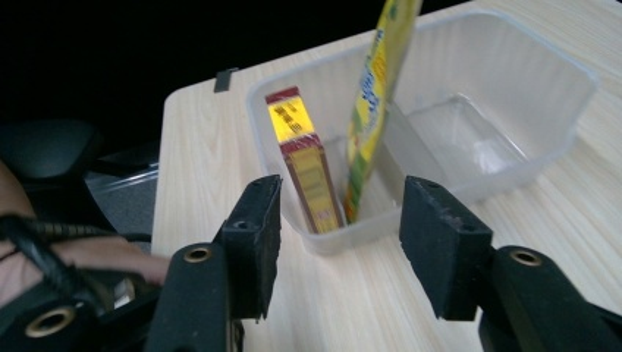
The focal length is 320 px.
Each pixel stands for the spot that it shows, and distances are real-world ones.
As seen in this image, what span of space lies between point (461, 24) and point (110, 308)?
333mm

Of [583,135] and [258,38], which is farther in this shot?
[258,38]

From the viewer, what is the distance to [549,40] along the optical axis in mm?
380

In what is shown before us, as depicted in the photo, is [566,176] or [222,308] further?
[566,176]

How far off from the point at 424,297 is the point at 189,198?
0.24 meters

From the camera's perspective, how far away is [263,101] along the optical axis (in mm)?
285

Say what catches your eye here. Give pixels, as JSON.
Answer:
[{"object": "clear plastic tub", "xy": [514, 94]}]

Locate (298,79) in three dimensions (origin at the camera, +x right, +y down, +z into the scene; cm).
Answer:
(-1.1, -8.7, 28.9)

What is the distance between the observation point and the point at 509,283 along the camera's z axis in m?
0.06

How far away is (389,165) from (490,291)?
25.5 cm

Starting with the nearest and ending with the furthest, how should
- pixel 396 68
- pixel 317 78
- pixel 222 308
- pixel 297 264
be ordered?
pixel 222 308 → pixel 396 68 → pixel 297 264 → pixel 317 78

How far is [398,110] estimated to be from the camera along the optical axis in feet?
1.13

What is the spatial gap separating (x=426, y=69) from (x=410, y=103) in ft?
0.13

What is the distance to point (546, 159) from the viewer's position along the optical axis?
23.2cm

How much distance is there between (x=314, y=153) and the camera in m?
0.18

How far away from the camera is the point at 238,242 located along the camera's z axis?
0.07 m

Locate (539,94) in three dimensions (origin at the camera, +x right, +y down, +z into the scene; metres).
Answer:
(0.187, -0.067, 0.259)

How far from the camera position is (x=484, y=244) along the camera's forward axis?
2.75 inches
